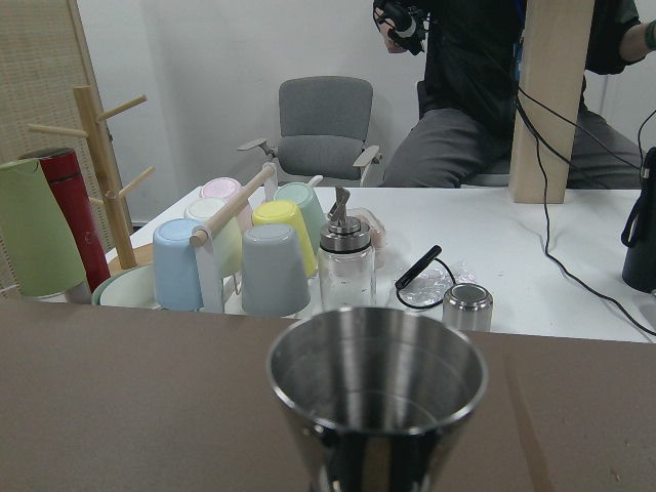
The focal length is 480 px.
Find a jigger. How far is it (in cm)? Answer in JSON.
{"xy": [379, 386], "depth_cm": 21.4}
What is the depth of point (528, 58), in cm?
85.2
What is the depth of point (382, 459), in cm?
16.1
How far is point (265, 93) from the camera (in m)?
2.160
